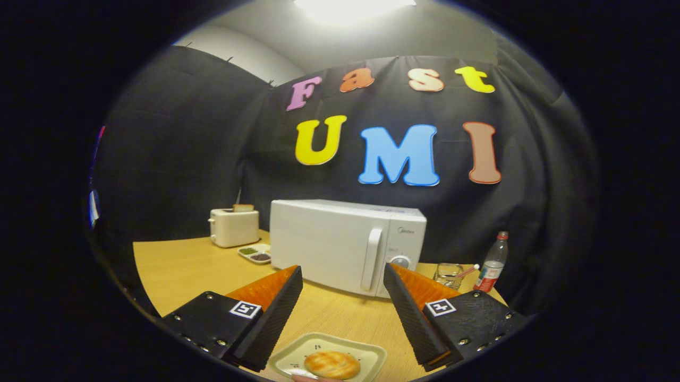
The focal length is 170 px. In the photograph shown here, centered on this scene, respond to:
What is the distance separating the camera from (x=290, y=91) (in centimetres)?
99.7

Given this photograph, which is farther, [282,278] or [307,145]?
[307,145]

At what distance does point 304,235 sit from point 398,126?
62.5 cm

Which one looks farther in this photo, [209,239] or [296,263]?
[209,239]

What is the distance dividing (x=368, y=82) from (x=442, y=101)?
16.92 inches

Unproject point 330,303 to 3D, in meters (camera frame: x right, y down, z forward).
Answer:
(-0.034, 0.280, 0.331)

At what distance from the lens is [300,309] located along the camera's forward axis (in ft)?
0.966

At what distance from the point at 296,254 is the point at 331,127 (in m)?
0.710

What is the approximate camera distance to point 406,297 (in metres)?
0.086

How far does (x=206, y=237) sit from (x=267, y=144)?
0.749 m

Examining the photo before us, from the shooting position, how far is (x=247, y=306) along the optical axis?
0.064m

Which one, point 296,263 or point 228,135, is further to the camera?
point 228,135

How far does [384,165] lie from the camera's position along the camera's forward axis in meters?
0.686

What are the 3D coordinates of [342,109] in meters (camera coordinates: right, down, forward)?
(-0.012, -0.539, 0.809)

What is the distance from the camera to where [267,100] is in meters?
1.079

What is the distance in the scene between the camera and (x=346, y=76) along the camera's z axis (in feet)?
2.703

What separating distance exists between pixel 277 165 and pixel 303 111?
417 millimetres

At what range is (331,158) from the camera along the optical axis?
80.3cm

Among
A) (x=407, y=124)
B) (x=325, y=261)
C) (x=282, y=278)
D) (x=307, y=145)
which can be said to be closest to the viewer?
(x=282, y=278)

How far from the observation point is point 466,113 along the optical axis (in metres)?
0.524

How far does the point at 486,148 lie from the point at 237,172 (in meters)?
1.408

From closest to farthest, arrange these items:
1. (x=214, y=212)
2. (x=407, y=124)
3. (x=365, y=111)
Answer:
(x=214, y=212) < (x=407, y=124) < (x=365, y=111)

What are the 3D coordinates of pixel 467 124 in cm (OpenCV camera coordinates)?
(51.0, -34.7, 52.4)
